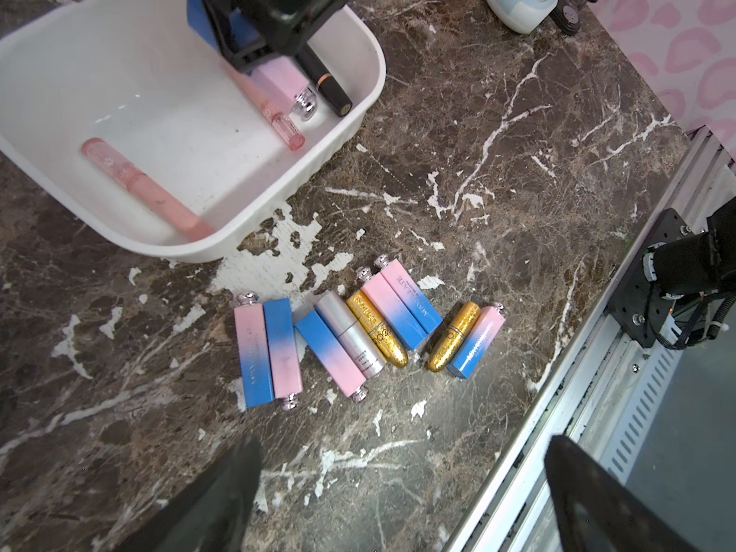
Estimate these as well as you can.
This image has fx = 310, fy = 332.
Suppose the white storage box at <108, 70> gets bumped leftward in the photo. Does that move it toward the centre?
No.
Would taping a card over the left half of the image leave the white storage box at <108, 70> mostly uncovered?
No.
